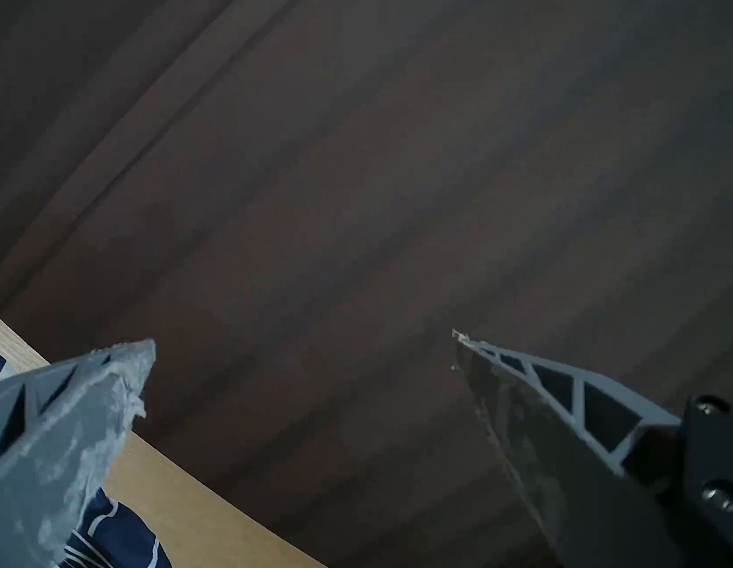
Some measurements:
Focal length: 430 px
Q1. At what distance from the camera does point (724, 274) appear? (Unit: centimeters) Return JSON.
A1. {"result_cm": 93.6}

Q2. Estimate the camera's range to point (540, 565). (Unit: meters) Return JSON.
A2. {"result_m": 1.319}

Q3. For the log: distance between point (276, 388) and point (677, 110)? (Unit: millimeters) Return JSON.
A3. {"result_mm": 996}

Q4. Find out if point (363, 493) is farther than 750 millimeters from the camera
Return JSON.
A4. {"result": true}

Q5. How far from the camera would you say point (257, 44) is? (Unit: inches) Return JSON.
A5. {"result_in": 25.3}

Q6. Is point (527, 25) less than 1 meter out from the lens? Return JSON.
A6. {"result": true}

